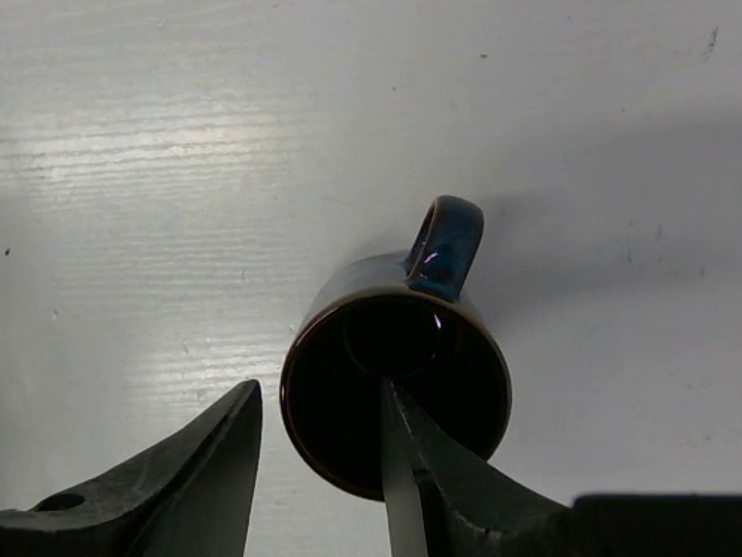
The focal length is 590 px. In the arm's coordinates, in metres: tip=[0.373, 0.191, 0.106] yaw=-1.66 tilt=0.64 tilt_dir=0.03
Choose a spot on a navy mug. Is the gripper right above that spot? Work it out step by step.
Navy mug: pixel (391, 318)
Spot straight below the gripper: (346, 322)
Gap right in the image: about 0.017 m
Gap up in the image: about 0.002 m
Image right, in the arm's axes = (cos(yaw), sin(yaw)) = (cos(-1.66), sin(-1.66)) = (-0.089, -0.996)
Image up, in the arm's axes = (-sin(yaw), cos(yaw)) = (0.996, -0.089)
Move = gap right * image right + gap up * image up = 0.017 * (-0.089, -0.996) + 0.002 * (0.996, -0.089) = (0.000, -0.017) m
Target = tip + move = (0.373, 0.191) + (0.000, -0.017) = (0.373, 0.174) m
Distance to move = sqrt(0.000^2 + (-0.017)^2) = 0.017 m
Lined up (within 0.02 m)? 0.017 < 0.02, so yes
